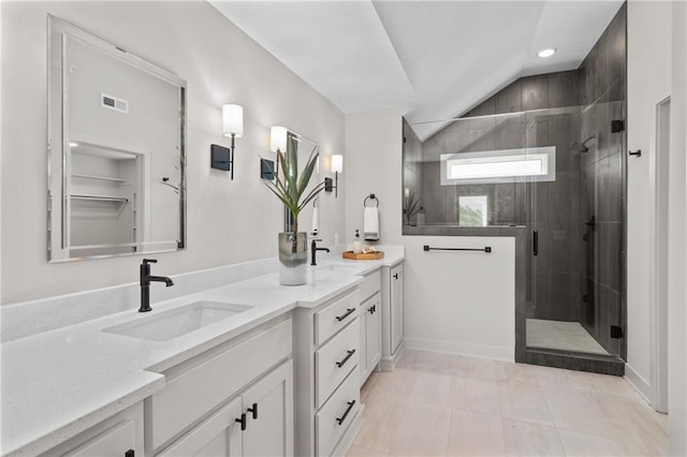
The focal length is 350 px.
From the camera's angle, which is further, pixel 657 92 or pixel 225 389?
pixel 657 92

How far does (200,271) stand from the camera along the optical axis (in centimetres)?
170

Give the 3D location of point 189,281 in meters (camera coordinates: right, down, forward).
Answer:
(-0.73, 0.25, 1.63)

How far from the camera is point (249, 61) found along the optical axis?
6.87 feet

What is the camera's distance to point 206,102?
5.82ft

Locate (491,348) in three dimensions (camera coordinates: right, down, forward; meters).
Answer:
(1.31, 1.06, 3.06)

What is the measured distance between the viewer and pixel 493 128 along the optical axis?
10.7 feet

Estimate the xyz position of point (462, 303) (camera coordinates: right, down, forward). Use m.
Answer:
(1.09, 0.68, 3.17)

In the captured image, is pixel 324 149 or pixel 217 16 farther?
pixel 324 149

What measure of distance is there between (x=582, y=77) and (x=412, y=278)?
116 inches

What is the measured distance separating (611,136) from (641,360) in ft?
5.51

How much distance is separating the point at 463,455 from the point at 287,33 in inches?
99.5

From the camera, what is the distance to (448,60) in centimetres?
289

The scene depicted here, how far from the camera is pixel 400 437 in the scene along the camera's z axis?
1919 millimetres

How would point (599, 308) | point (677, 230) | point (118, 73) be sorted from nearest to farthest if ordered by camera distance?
point (118, 73) < point (677, 230) < point (599, 308)

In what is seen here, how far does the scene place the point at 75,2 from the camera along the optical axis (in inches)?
47.4

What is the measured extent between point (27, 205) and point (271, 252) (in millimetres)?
1356

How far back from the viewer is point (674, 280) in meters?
1.61

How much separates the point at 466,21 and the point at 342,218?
77.4 inches

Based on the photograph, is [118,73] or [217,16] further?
[217,16]

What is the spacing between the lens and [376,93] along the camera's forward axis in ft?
9.95

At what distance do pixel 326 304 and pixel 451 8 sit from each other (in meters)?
2.00

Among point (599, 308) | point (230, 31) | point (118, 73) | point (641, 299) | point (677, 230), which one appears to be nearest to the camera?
point (118, 73)
